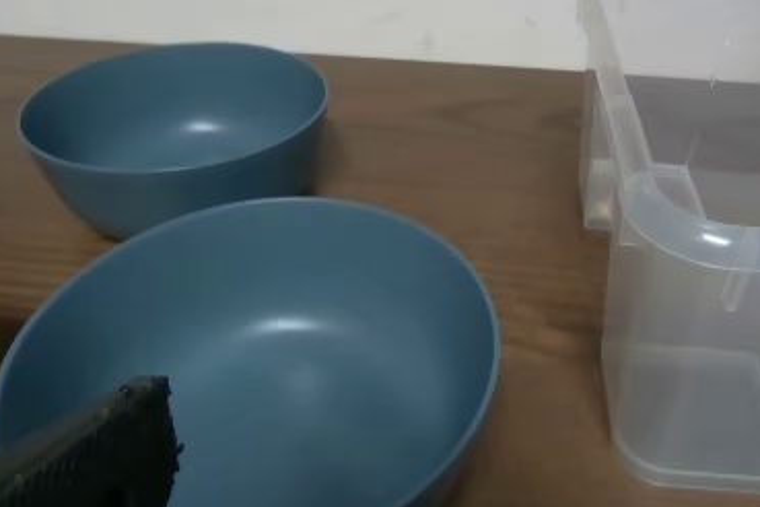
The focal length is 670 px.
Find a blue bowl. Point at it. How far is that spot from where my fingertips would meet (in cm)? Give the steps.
Where the fingertips would meet: pixel (474, 407), depth ≈ 9.5 cm
Blue bowl: pixel (171, 130), depth ≈ 46.2 cm
Forward = object depth − fingertip depth = 46.2 − 9.5 = 36.7 cm
Right of the fingertips ≈ -21.3 cm
Down from the fingertips ≈ -6.1 cm
Total distance = √(forward² + right² + down²) = √(36.7² + (-21.3)² + (-6.1)²) = 42.9 cm
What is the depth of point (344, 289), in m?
0.319
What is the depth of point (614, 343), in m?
0.269
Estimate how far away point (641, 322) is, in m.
0.228
